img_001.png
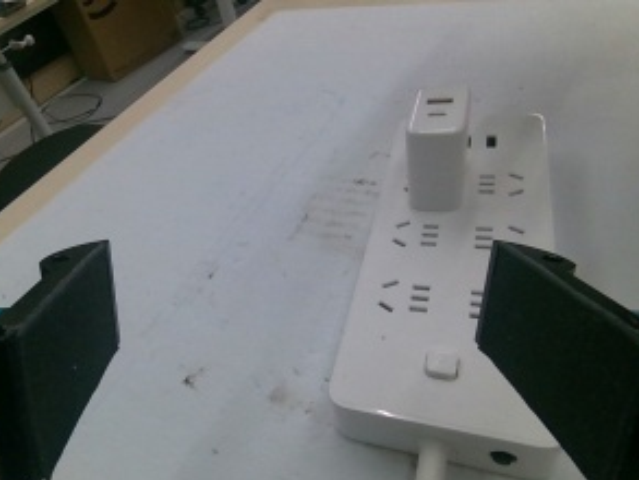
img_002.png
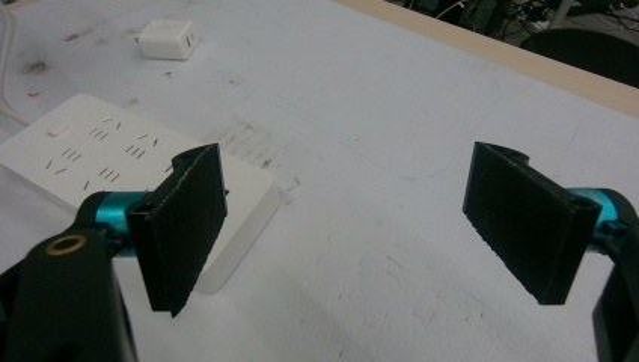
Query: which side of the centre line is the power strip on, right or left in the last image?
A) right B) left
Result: B) left
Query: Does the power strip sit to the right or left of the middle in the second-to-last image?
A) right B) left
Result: A) right
